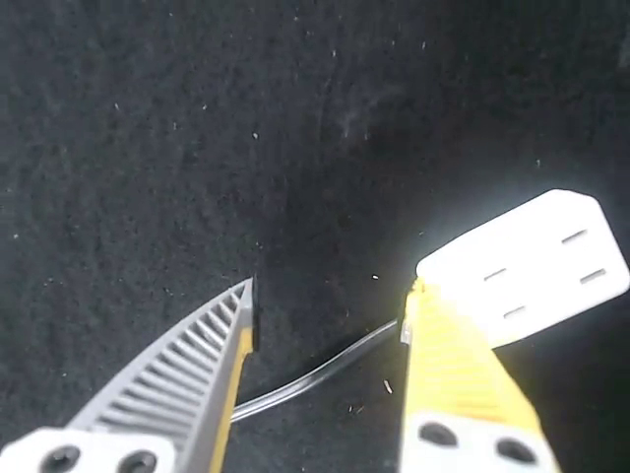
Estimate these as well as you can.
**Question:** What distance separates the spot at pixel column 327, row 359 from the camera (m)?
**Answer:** 0.147 metres, roughly.

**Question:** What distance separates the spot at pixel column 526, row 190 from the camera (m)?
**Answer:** 0.138 metres, roughly.

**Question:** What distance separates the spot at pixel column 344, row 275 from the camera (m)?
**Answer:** 0.143 metres, roughly.

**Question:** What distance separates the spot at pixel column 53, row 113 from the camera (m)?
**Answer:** 0.143 metres, roughly.

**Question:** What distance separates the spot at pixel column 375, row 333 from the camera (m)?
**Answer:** 0.145 metres, roughly.

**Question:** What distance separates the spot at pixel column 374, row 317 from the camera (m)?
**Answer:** 0.144 metres, roughly.

